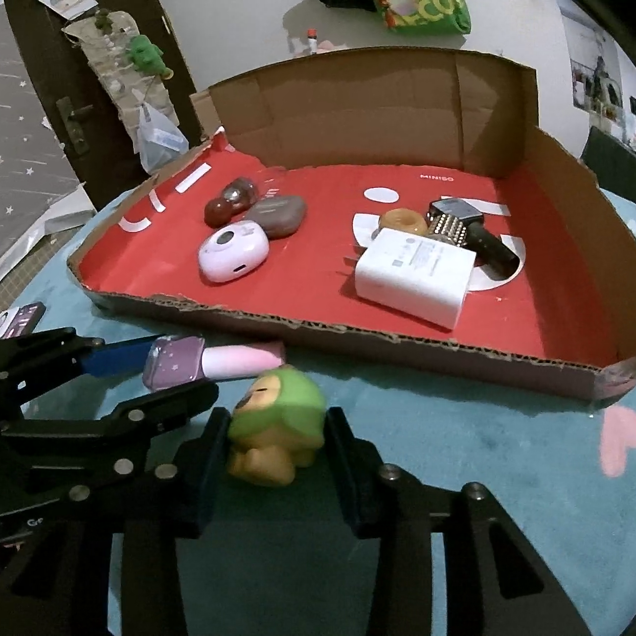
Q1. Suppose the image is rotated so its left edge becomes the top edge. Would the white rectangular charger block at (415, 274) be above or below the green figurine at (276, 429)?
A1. below

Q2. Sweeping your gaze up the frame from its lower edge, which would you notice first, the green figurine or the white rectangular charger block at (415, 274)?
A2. the green figurine

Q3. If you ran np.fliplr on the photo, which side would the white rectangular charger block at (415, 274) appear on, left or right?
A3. left

